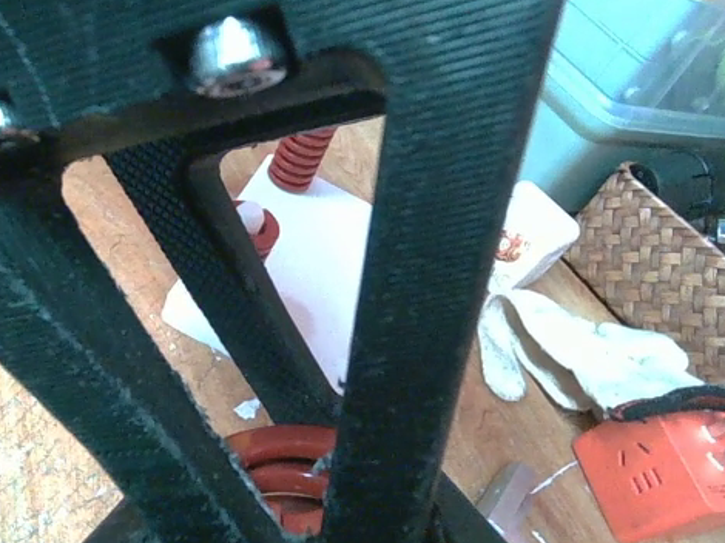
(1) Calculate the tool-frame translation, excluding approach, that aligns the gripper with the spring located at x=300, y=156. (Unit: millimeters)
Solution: You'd move 2 millimeters to the left and 32 millimeters down.
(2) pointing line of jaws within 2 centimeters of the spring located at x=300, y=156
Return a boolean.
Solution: False
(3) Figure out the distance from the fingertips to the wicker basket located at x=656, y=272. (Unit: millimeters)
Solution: That's about 415 millimeters.
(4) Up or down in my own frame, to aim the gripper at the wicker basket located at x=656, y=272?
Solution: The gripper should go down.
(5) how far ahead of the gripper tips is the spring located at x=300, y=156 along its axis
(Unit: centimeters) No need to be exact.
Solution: Something like 29 centimeters.
